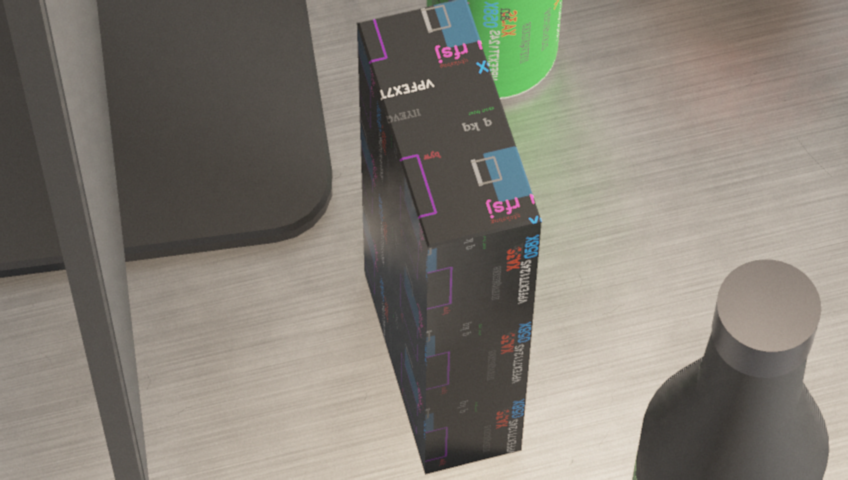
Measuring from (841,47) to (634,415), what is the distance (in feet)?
0.617

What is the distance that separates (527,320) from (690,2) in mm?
241

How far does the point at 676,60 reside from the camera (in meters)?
1.090

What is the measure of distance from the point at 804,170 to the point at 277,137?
0.208 metres

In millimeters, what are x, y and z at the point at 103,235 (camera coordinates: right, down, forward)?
(-93, -1, 779)

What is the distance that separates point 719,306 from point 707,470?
0.247ft

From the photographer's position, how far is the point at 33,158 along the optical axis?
41.50 inches

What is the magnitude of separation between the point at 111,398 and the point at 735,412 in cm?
18.5

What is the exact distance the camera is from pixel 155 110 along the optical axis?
1065 mm

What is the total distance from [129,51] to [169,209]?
7.5 centimetres

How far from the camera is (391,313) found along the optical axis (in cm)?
98.4

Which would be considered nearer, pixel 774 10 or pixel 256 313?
pixel 256 313

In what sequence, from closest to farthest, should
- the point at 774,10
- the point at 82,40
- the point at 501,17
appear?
the point at 82,40 → the point at 501,17 → the point at 774,10

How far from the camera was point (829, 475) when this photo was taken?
3.284ft

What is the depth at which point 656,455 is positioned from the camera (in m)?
0.845

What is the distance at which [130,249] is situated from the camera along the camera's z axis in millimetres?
1036

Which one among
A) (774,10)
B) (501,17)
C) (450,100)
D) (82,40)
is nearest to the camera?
(82,40)

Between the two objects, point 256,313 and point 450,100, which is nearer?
point 450,100

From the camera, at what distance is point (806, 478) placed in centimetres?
84.0

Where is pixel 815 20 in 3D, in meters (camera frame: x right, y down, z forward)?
(0.160, -0.090, 1.099)

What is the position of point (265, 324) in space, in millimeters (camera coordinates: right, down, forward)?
(-61, 32, 1031)

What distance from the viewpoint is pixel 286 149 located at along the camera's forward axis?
105.7 centimetres

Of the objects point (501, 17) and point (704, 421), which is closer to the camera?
point (704, 421)
